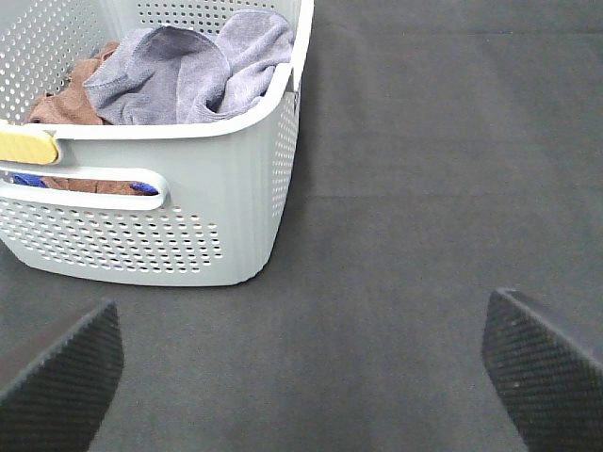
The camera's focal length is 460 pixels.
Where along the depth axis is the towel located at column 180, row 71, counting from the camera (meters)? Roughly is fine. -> 0.48
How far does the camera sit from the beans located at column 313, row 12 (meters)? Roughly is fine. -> not in the image
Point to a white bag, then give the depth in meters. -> no white bag in view
